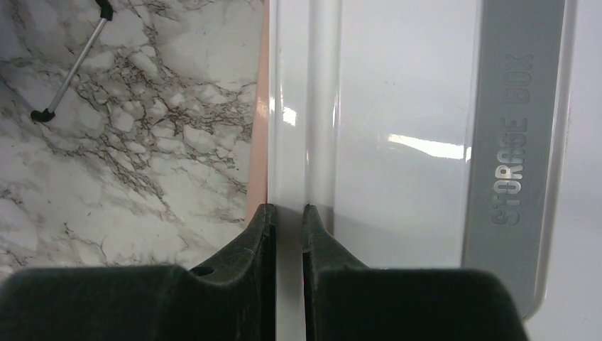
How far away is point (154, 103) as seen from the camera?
330 mm

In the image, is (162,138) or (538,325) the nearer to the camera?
(538,325)

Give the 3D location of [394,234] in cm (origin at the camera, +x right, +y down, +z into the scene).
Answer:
(4.3, 2.9, 14.5)

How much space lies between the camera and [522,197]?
0.448 ft

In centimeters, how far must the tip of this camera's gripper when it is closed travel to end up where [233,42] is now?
23.1

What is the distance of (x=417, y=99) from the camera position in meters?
0.136

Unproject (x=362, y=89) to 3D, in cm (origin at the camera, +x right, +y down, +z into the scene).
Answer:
(2.7, -3.7, 13.8)

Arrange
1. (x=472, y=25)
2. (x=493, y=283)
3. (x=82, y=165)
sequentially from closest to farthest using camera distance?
(x=493, y=283)
(x=472, y=25)
(x=82, y=165)

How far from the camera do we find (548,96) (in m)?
0.130

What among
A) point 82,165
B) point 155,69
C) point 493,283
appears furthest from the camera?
point 82,165

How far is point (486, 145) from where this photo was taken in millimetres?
136

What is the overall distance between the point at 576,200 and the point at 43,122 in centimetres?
47.9

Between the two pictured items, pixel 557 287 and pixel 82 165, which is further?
pixel 82 165

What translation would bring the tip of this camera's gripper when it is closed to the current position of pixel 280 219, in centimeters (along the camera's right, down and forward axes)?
(-0.5, 0.3, -0.7)

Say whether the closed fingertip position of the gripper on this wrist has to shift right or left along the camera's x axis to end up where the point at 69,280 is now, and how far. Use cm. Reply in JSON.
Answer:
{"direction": "left", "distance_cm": 2.0}

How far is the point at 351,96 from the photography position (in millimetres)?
139

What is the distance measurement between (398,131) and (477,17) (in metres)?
0.058

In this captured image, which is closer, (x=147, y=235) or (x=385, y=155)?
(x=385, y=155)

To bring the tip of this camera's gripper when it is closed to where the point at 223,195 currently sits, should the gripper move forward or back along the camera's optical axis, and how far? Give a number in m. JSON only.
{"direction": "forward", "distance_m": 0.176}

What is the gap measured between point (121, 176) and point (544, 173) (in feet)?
1.227

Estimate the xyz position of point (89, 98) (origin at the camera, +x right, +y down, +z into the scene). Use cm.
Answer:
(-23.9, -8.3, 34.2)

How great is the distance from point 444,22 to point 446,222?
8.9 centimetres

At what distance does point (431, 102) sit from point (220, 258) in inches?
4.31

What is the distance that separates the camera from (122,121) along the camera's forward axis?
13.31 inches

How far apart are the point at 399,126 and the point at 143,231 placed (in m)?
0.316

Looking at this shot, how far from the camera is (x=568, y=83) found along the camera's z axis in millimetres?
128

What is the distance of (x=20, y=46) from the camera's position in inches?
13.83
